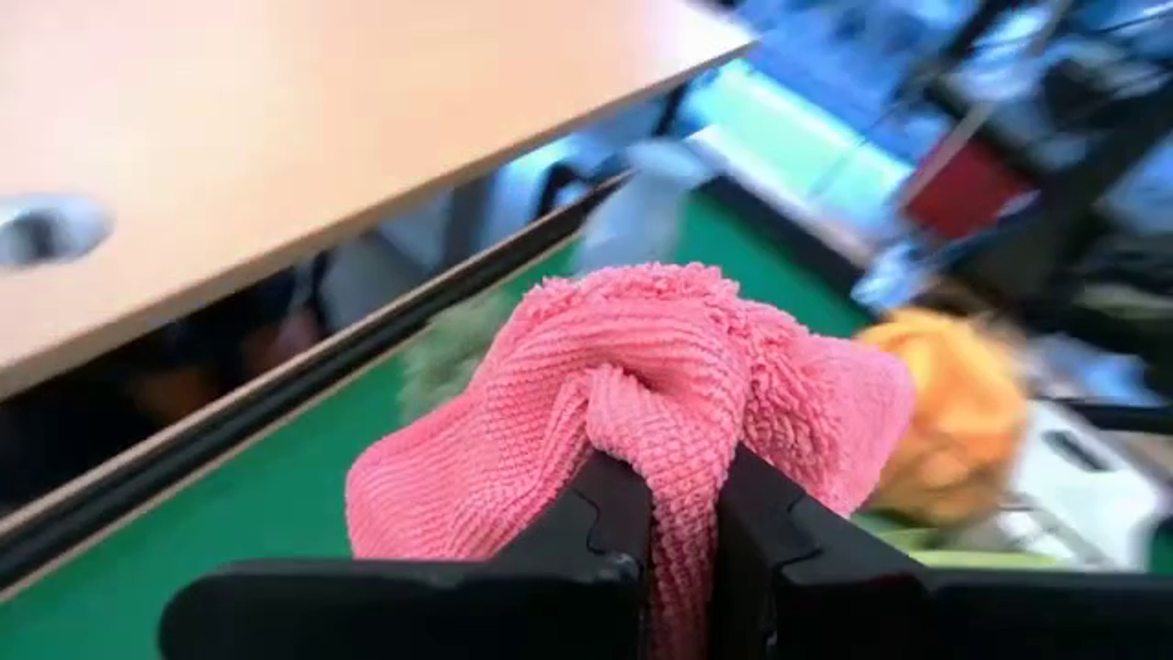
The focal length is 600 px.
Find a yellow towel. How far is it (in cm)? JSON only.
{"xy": [946, 470], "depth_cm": 47.2}
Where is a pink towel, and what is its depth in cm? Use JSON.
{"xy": [646, 367], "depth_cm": 9.6}
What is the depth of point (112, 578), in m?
0.326
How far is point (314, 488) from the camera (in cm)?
38.8
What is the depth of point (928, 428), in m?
0.480
